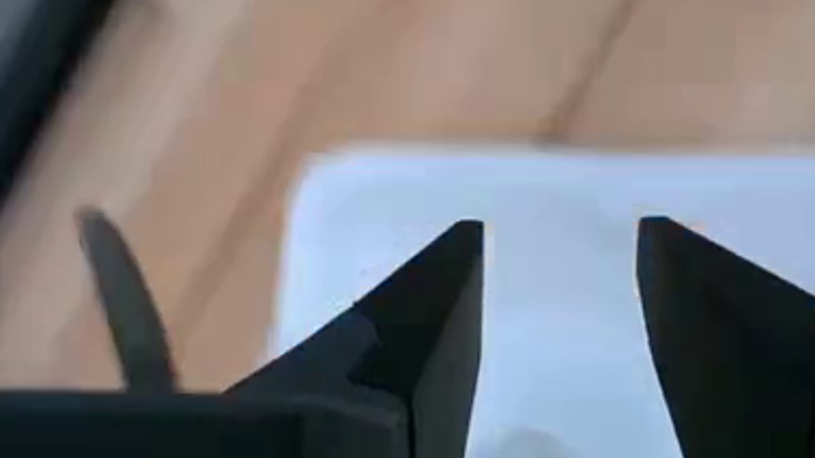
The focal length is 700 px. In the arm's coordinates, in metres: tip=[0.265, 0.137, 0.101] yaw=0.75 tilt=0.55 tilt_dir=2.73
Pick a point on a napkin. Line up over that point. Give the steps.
Napkin: at (667, 201)
Where the gripper would land: (620, 249)
Offset right in the picture ~ 0.015 m
Offset up in the picture ~ 0.015 m
Picture right, in the arm's axes = (cos(yaw), sin(yaw)) = (cos(0.75), sin(0.75)) = (0.732, 0.682)
Picture up, in the arm's axes = (-sin(yaw), cos(yaw)) = (-0.682, 0.732)
Move = offset right * picture right + offset up * picture up = 0.015 * (0.732, 0.682) + 0.015 * (-0.682, 0.732) = (0.001, 0.021) m
Goal = tip + move = (0.265, 0.137) + (0.001, 0.021) = (0.266, 0.158) m
Length of the move = sqrt(0.001**2 + 0.021**2) = 0.021 m
Lined up already (within 0.02 m)? 0.021 >= 0.02, so no
